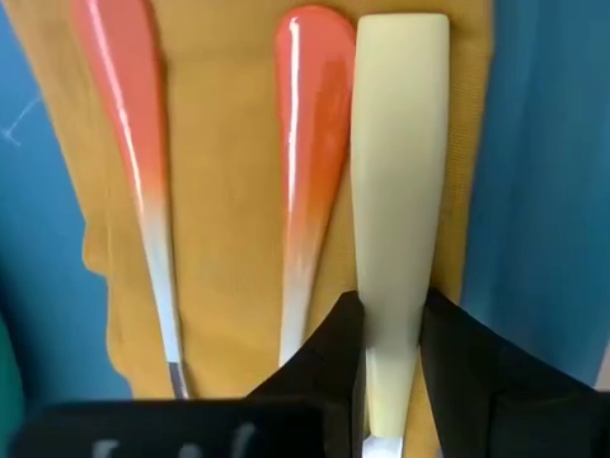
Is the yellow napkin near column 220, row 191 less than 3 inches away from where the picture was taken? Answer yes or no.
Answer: No.
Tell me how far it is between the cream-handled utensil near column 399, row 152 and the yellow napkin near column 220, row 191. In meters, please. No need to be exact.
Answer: 0.05 meters.
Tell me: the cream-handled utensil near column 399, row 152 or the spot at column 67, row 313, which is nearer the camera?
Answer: The cream-handled utensil near column 399, row 152.
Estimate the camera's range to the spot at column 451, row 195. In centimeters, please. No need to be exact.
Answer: 8 centimeters.
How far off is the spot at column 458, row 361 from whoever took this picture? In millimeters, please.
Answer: 69 millimeters.
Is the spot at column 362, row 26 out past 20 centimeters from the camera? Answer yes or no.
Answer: No.
